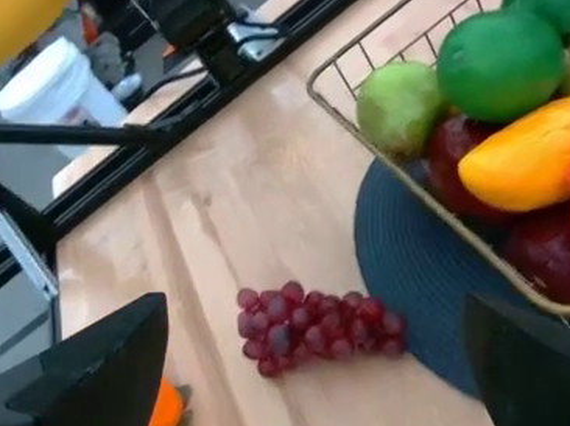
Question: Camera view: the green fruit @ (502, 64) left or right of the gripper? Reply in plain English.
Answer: Pretty sure it's right.

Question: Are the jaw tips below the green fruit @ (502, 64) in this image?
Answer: Yes.

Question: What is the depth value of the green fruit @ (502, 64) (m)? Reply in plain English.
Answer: Its depth is about 0.288 meters.

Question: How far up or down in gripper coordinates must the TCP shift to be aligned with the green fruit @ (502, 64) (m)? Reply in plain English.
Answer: Go 0.041 meters up.

